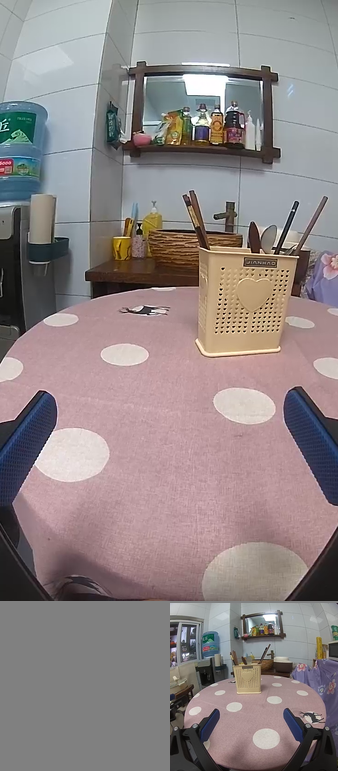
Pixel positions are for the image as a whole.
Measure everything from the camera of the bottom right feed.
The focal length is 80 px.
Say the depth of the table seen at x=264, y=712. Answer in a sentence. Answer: Its depth is about 28.0 centimeters.
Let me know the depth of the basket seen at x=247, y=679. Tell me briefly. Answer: Depth: 40.3 centimeters.
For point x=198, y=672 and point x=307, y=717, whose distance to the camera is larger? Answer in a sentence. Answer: It would be point x=198, y=672.
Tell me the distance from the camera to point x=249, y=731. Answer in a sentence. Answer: It's about 20.4 centimeters away.
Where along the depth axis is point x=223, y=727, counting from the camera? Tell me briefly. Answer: Approximately 21.4 centimeters.
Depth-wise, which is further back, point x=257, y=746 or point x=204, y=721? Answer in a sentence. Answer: That would be point x=257, y=746.
